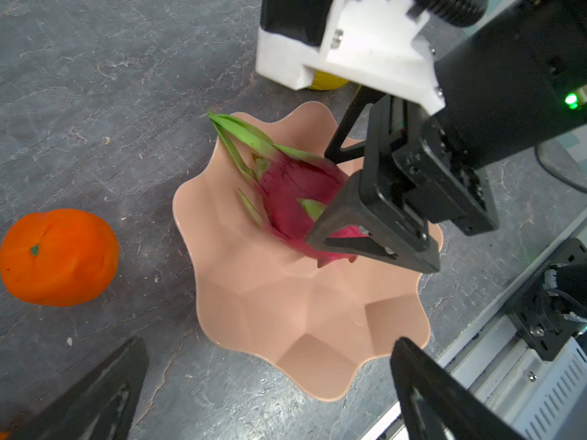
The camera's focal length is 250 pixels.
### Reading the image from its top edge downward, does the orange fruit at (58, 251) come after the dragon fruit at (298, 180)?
yes

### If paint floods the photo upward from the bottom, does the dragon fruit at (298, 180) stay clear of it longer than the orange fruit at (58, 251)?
yes

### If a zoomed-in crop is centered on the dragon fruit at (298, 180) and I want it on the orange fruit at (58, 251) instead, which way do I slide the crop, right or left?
left

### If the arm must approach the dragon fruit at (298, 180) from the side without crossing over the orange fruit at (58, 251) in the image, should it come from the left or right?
right

